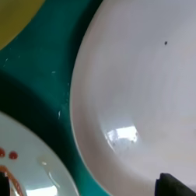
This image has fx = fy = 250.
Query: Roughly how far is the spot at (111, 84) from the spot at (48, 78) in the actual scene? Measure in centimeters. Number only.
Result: 3.7
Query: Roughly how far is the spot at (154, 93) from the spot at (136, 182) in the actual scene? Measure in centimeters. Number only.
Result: 6.7
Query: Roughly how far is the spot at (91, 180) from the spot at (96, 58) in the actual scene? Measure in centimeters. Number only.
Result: 9.0
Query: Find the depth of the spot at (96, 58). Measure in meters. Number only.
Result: 0.138
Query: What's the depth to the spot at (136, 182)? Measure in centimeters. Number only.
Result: 17.9
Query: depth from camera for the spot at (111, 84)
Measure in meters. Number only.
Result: 0.149
